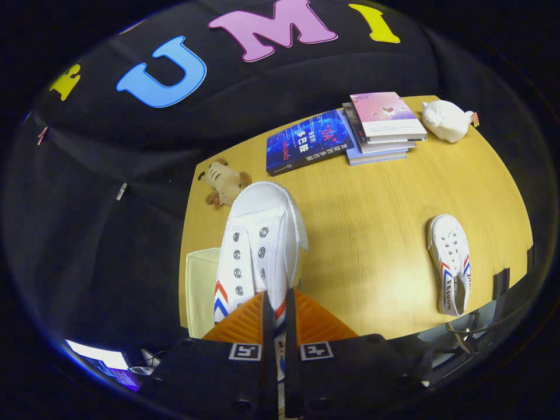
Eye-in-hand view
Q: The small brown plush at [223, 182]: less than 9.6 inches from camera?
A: no
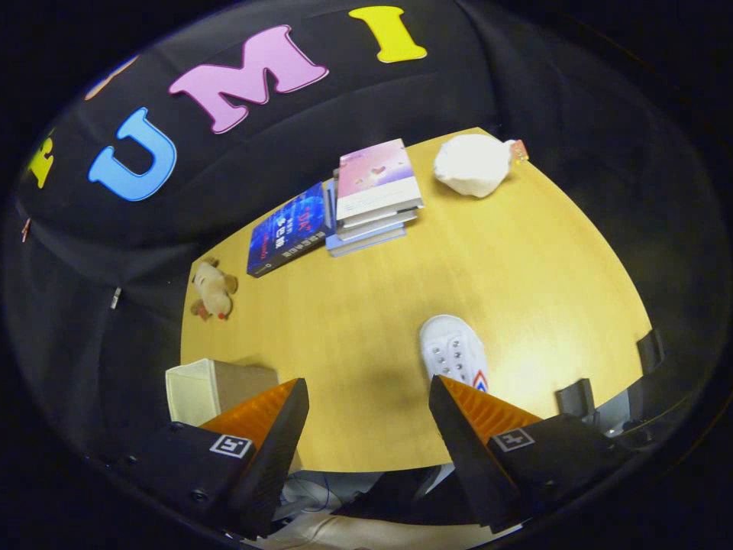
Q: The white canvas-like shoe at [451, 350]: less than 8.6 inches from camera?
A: no
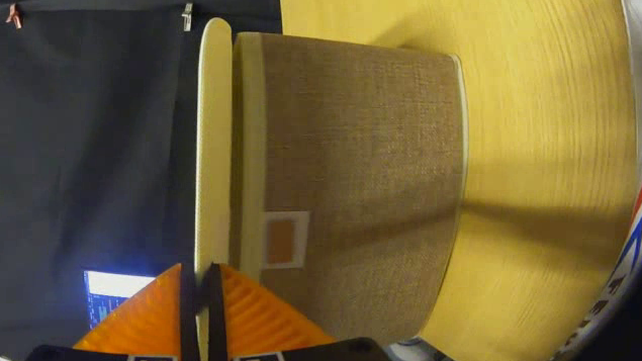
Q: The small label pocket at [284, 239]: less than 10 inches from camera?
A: yes
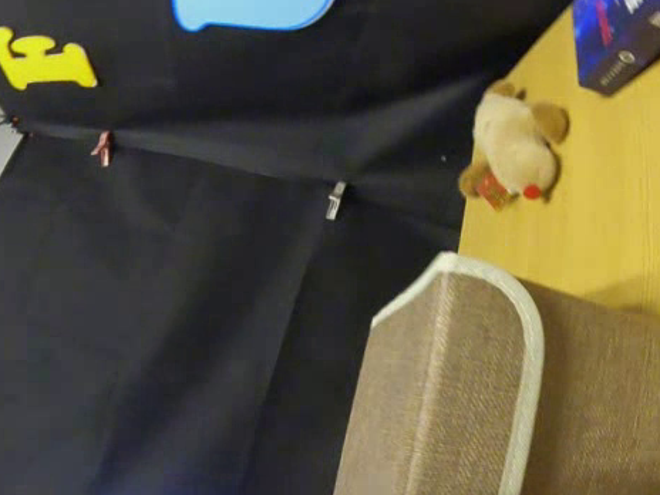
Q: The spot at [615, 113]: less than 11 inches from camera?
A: no
